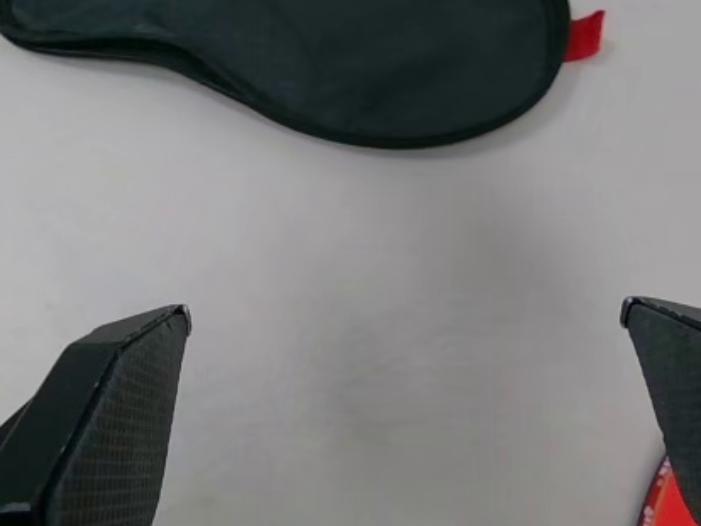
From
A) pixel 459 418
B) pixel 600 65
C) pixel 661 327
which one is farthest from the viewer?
pixel 600 65

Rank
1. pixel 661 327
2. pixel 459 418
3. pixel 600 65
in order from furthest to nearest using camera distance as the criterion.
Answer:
pixel 600 65
pixel 459 418
pixel 661 327

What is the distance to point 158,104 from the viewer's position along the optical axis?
0.275m

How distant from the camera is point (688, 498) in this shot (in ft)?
0.289

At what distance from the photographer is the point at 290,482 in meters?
0.208

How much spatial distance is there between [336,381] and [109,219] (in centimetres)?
10.5

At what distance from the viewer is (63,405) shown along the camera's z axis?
0.223 feet

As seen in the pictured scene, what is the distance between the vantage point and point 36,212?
0.247m

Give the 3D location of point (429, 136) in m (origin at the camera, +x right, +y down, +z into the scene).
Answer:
(0.032, -0.052, 0.277)

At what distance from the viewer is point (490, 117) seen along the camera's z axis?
284 millimetres

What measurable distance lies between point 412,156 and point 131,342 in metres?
0.212

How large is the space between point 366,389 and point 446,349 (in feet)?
0.107

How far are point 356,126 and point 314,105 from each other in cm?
2.0

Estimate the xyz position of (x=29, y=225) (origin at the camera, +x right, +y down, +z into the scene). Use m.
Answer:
(-0.119, -0.014, 0.244)

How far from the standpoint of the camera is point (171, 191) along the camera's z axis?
10.10 inches

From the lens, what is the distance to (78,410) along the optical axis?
0.221 feet

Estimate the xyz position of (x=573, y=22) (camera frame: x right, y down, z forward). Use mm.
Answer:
(103, -112, 312)

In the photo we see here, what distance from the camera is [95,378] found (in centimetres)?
7.2

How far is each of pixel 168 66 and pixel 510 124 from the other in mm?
148

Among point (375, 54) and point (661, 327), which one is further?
point (375, 54)

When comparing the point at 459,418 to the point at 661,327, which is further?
the point at 459,418

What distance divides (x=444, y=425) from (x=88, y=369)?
16.8cm
